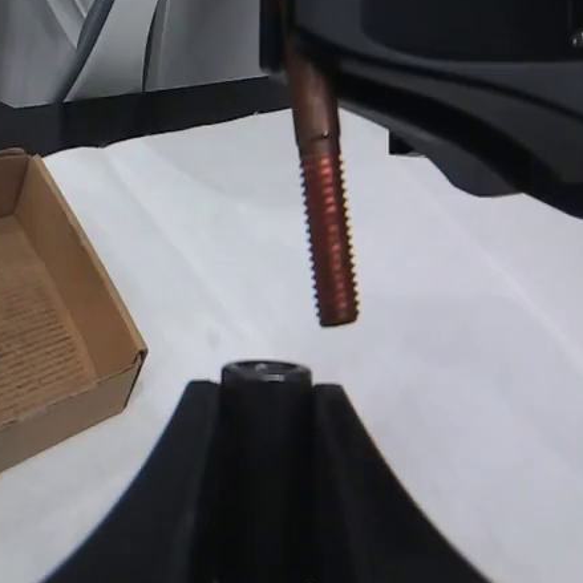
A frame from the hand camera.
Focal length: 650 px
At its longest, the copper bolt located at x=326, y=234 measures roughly 5 cm.
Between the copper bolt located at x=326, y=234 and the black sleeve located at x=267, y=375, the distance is 3 cm.
